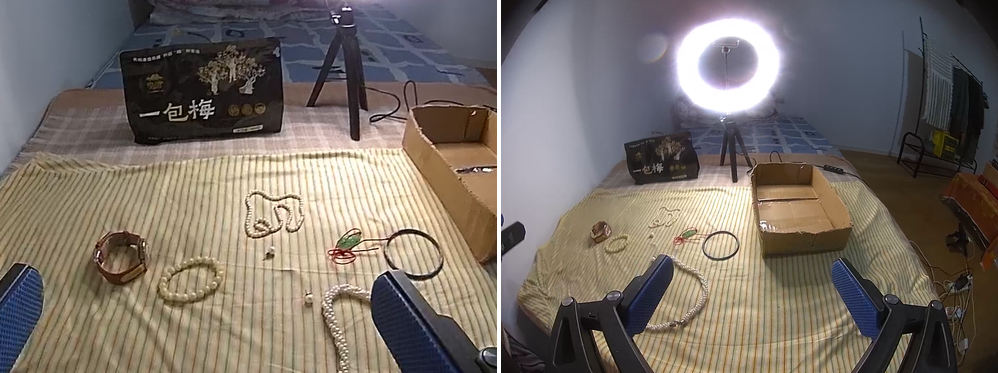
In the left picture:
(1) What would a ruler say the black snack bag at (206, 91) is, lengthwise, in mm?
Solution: close to 238mm
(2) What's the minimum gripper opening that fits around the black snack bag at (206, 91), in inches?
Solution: Somewhere near 5.7in.
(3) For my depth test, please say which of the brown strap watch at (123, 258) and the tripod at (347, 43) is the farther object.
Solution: Probably the tripod.
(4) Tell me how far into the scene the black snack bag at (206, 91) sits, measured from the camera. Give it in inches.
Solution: 23.1in from the camera.
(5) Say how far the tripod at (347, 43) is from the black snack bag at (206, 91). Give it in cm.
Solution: Estimated: 23.7cm.
